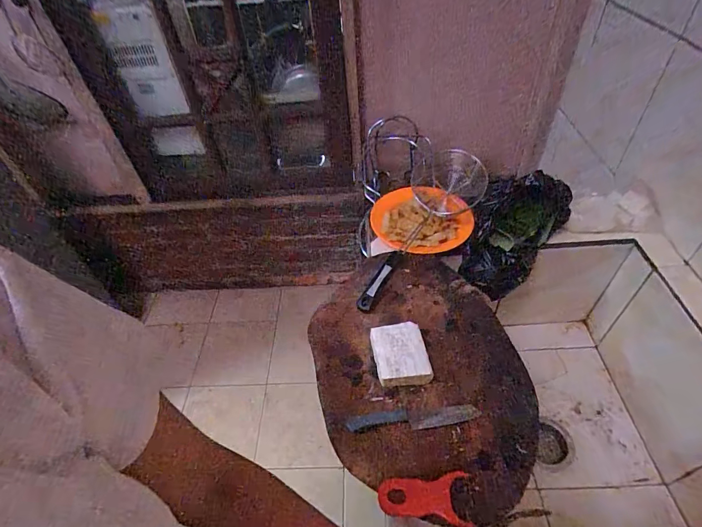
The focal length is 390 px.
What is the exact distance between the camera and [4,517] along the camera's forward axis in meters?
0.149

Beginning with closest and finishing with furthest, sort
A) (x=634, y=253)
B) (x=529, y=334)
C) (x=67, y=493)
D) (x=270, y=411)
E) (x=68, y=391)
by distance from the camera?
(x=67, y=493) < (x=68, y=391) < (x=634, y=253) < (x=529, y=334) < (x=270, y=411)

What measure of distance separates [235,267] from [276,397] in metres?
0.600

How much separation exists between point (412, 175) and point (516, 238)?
0.592 m

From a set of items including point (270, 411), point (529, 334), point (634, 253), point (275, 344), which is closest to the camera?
point (634, 253)

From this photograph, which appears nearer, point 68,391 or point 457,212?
point 68,391

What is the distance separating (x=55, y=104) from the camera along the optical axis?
0.567 m

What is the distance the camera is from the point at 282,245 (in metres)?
1.662

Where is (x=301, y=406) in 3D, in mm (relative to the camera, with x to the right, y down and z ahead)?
(-183, 533, 1445)

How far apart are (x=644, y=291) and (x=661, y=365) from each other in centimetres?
14.5

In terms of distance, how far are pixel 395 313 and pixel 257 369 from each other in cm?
103.5

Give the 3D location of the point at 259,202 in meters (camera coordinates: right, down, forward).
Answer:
(-0.358, -0.239, 1.524)

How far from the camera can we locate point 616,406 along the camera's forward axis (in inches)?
32.83

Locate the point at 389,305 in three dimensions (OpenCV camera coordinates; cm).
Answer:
(6.7, 7.3, 67.2)

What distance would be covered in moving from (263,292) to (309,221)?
1.234 feet

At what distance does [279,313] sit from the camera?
65.10 inches

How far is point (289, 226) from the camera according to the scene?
159.3cm

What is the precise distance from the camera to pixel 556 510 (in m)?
0.725

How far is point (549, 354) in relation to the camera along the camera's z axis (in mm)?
926

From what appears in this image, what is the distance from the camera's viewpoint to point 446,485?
0.478 metres

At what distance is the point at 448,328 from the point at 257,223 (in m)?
1.117

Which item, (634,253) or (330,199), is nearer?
(634,253)

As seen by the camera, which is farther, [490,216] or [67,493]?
[490,216]
